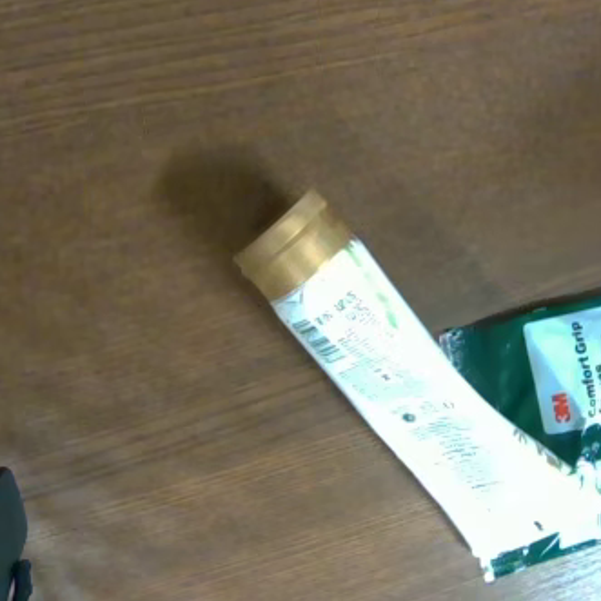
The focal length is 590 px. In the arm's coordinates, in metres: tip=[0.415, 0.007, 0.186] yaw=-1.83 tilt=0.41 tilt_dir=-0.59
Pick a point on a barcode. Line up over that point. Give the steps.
Barcode: at (325, 351)
Going straight down, the gripper lands at: (260, 329)
Offset right in the picture ~ 0.026 m
Offset up in the picture ~ -0.004 m
Picture right, in the arm's axes = (cos(yaw), sin(yaw)) = (cos(-1.83), sin(-1.83)) = (-0.256, -0.967)
Picture up, in the arm's axes = (-sin(yaw), cos(yaw)) = (0.967, -0.256)
Move = offset right * picture right + offset up * picture up = 0.026 * (-0.256, -0.967) + (-0.004) * (0.967, -0.256) = (-0.011, -0.024) m
Goal = tip + move = (0.415, 0.007) + (-0.011, -0.024) = (0.404, -0.017) m
Distance to move = sqrt((-0.011)**2 + (-0.024)**2) = 0.026 m
Already lined up (within 0.02 m)? 0.026 >= 0.02, so no
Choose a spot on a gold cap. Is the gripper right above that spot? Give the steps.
Gold cap: at (305, 236)
Going straight down, the gripper lands at: (260, 329)
Offset right in the picture ~ 0.016 m
Offset up in the picture ~ 0.045 m
Picture right, in the arm's axes = (cos(yaw), sin(yaw)) = (cos(-1.83), sin(-1.83)) = (-0.256, -0.967)
Picture up, in the arm's axes = (-sin(yaw), cos(yaw)) = (0.967, -0.256)
Move = offset right * picture right + offset up * picture up = 0.016 * (-0.256, -0.967) + 0.045 * (0.967, -0.256) = (0.039, -0.027) m
Goal = tip + move = (0.415, 0.007) + (0.039, -0.027) = (0.454, -0.020) m
Distance to move = sqrt(0.039**2 + (-0.027)**2) = 0.047 m
Lined up (within 0.02 m)? 0.047 >= 0.02, so no
